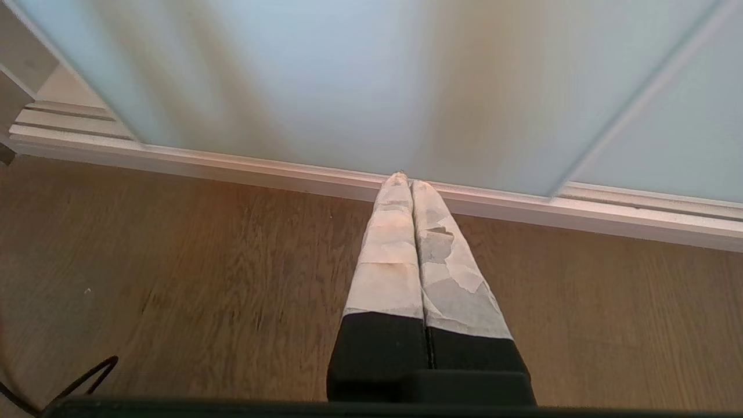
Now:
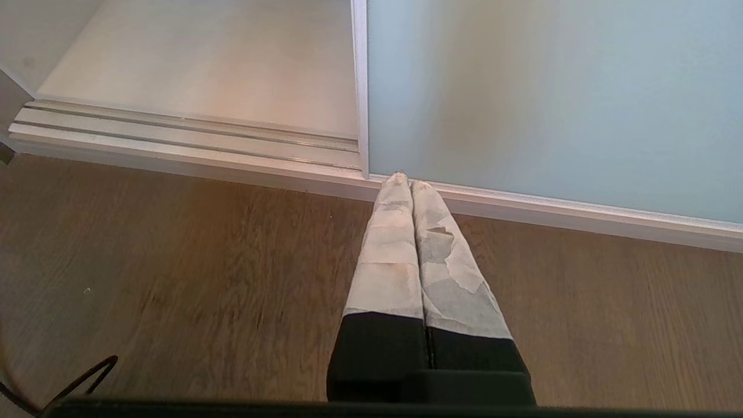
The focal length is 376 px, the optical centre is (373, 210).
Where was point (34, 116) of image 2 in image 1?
[34, 118]
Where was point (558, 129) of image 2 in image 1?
[558, 129]
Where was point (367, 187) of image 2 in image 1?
[366, 187]
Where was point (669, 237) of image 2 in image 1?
[670, 237]
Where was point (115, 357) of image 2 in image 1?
[115, 358]
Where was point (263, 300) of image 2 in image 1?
[263, 300]
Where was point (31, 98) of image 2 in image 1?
[32, 100]
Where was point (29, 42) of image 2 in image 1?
[29, 43]
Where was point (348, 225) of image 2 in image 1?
[348, 225]
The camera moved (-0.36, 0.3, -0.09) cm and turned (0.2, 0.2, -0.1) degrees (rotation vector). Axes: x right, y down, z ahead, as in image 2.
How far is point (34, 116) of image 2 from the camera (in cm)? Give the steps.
Same point in image 1: (34, 118)
Lens distortion: small
Without the rotation = (34, 118) rotated by (-0.2, -0.2, 0.1) degrees = (32, 119)
Shift in y = 119 - 116 = 3 px, too small to triangulate
Depth by eye: about 79.2 cm
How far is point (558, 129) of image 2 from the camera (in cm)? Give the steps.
Same point in image 1: (558, 129)
Lens distortion: small
Without the rotation = (558, 129) rotated by (-0.2, -0.2, 0.1) degrees = (556, 131)
Shift in x = 556 - 558 = -2 px, too small to triangulate
Depth by eye: about 54.1 cm
